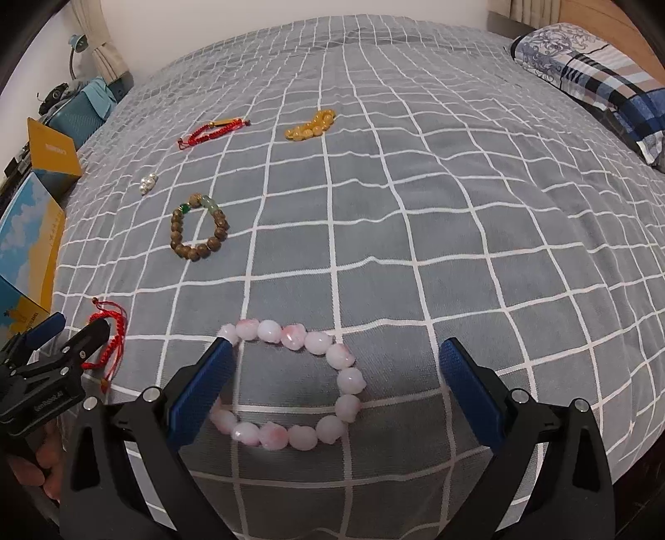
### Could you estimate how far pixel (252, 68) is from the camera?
It's roughly 49.6cm from the lens.

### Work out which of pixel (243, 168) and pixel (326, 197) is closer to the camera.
Looks like pixel (326, 197).

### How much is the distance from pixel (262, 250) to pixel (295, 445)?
Roughly 11.1cm in a straight line.

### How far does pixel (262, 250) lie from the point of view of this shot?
About 15.3cm.

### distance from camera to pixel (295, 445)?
Depth: 8.6cm.

